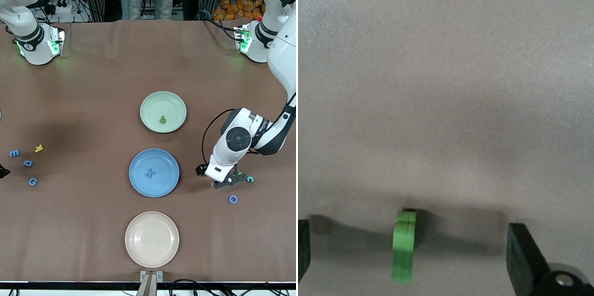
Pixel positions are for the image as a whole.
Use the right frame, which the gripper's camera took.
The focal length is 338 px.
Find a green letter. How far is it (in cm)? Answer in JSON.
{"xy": [405, 246], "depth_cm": 13.0}
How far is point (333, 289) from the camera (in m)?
0.155
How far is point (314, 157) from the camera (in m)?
0.146
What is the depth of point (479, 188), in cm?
14.8
